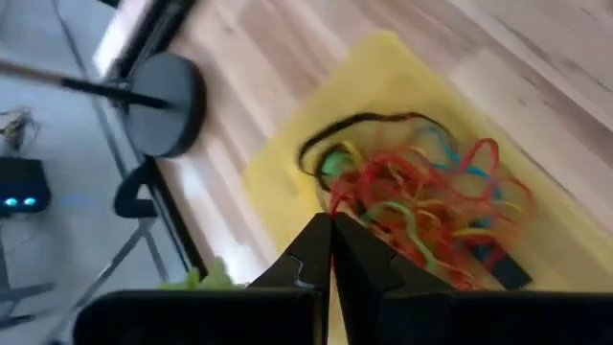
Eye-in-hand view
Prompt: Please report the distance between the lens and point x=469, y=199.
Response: 24.0 cm

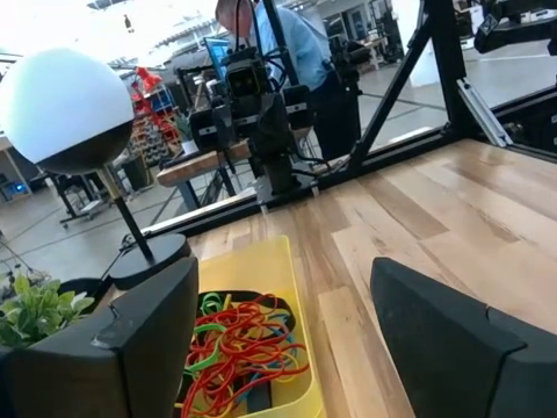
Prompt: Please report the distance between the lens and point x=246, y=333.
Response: 37.3 cm

